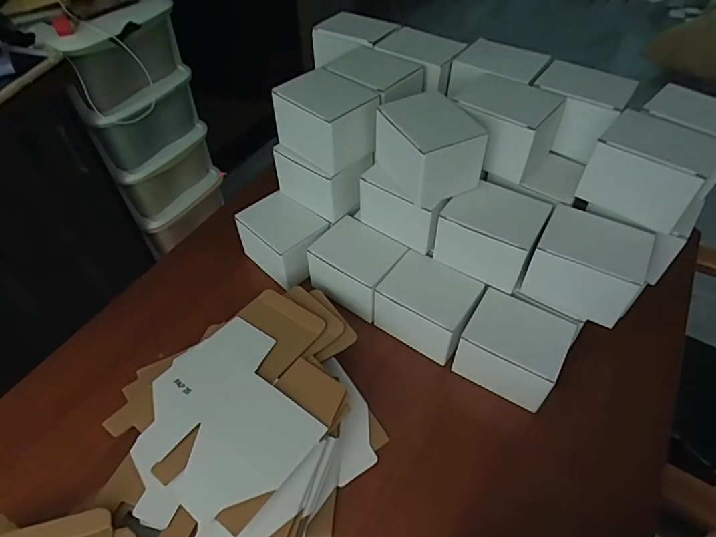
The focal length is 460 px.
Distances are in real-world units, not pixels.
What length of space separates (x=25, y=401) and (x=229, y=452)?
34.1 cm

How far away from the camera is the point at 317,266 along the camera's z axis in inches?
25.54

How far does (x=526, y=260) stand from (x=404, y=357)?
0.21 m

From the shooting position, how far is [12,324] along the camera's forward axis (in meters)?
1.07

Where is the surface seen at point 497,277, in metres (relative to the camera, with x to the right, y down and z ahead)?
(0.174, 0.011, 0.572)

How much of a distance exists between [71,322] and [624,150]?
1239mm

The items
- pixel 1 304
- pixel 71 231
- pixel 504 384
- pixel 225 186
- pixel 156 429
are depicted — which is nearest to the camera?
pixel 156 429

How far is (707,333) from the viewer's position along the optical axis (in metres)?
1.54

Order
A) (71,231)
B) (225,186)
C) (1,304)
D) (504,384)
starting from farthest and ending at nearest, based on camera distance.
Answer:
(225,186), (71,231), (1,304), (504,384)

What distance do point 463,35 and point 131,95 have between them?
1.65 m

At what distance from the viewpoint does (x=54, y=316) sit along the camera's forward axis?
1.13m

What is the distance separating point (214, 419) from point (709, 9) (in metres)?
2.50

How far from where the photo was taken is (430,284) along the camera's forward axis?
60.9 cm

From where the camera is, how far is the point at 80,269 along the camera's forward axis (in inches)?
46.89

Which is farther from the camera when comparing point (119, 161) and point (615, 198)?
point (119, 161)

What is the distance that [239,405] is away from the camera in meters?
0.52

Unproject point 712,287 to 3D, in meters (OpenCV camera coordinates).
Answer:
(1.063, 0.057, 1.380)

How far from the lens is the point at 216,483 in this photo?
45.7cm

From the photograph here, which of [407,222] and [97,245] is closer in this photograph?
[407,222]

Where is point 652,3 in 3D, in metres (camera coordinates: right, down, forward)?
(1.223, -1.101, 1.911)

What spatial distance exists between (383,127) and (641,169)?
291 millimetres

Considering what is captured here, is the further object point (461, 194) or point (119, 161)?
point (119, 161)

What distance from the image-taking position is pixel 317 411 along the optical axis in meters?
0.51
